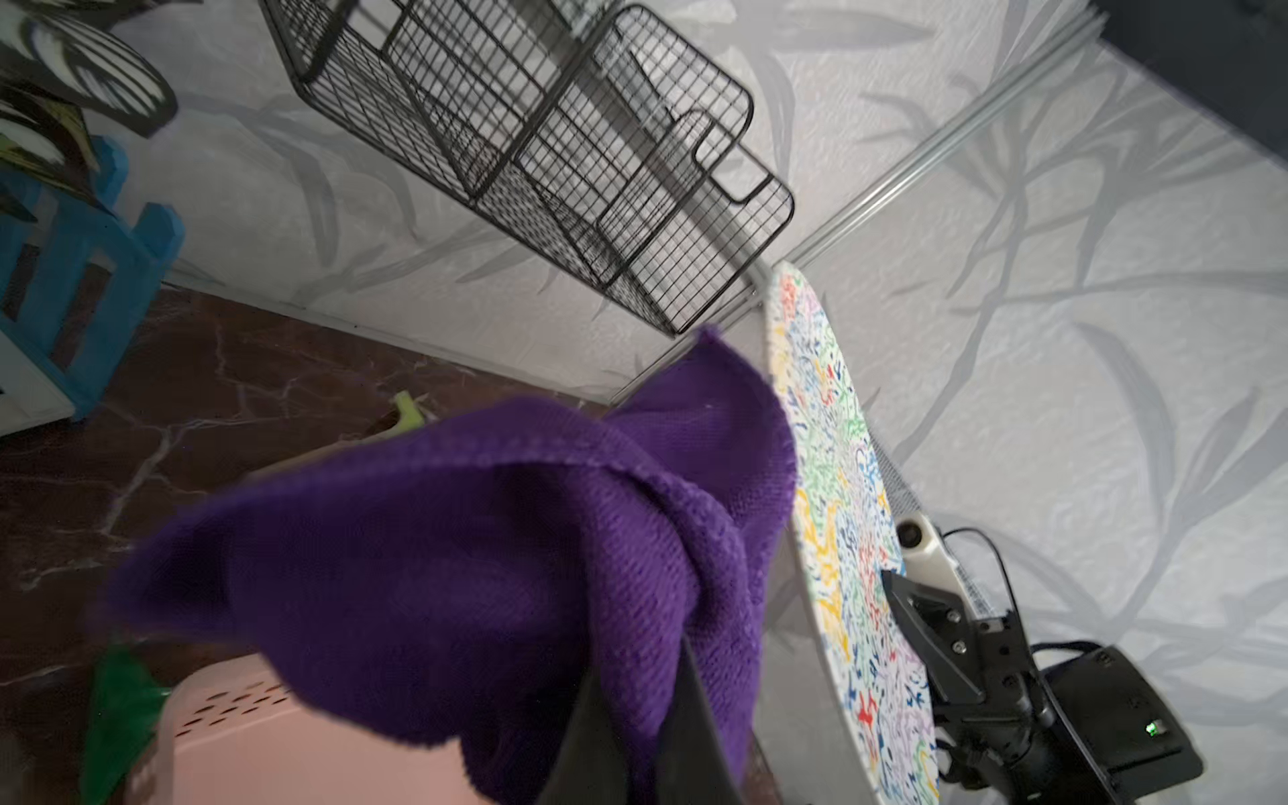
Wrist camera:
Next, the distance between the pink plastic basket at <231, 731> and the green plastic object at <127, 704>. 52 millimeters.
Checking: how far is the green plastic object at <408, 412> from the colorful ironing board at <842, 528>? 414 millimeters.
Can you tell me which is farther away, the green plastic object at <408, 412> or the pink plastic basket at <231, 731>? The green plastic object.
